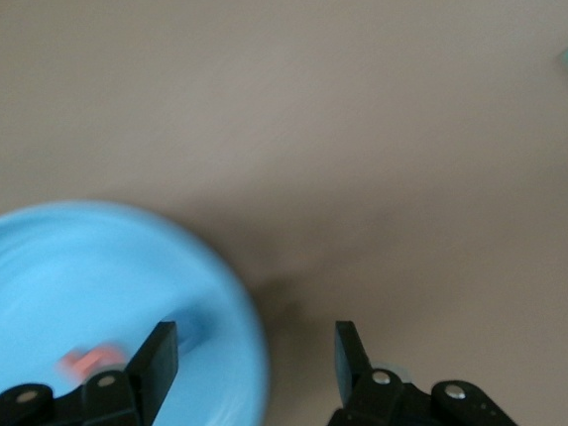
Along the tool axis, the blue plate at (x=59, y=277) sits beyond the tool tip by 5.5 centimeters.
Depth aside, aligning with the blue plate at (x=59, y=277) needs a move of 11.6 centimeters to the left and 0.8 centimeters up.
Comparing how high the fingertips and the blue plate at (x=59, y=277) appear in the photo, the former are lower.
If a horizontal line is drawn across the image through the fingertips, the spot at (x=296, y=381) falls below it.
